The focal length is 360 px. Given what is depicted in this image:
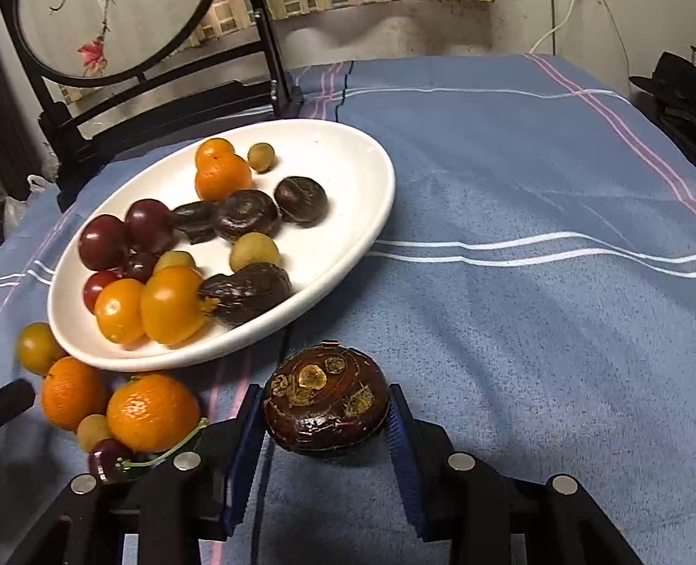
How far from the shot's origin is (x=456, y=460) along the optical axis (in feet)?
0.247

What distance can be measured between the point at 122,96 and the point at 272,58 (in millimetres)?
202

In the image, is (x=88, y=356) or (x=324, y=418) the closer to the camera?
(x=324, y=418)

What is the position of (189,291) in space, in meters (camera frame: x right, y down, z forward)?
(-0.074, 0.004, 0.157)

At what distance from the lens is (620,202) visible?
0.203 m

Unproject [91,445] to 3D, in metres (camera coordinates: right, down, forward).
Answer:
(-0.123, 0.078, 0.126)

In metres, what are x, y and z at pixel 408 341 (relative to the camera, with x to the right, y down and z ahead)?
(0.028, 0.027, 0.161)

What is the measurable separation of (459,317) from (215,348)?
111 millimetres

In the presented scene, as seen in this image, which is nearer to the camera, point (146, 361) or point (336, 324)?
point (146, 361)

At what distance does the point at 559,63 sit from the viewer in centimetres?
43.6

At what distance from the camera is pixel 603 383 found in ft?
0.413

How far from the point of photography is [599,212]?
0.202m

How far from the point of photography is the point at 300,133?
0.927 ft

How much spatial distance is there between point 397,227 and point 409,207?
21mm

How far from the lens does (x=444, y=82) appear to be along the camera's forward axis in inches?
15.99

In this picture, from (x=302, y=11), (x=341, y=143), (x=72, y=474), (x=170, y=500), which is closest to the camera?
(x=170, y=500)

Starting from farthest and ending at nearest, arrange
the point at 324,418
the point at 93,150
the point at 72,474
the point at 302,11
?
1. the point at 302,11
2. the point at 93,150
3. the point at 72,474
4. the point at 324,418

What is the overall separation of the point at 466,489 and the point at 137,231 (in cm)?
23.7

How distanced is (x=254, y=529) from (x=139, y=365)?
0.083 meters

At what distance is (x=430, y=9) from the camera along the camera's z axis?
2.507 ft

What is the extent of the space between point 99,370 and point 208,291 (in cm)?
10.5

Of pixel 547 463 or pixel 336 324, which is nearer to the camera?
pixel 547 463

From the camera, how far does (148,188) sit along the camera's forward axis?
0.284 m
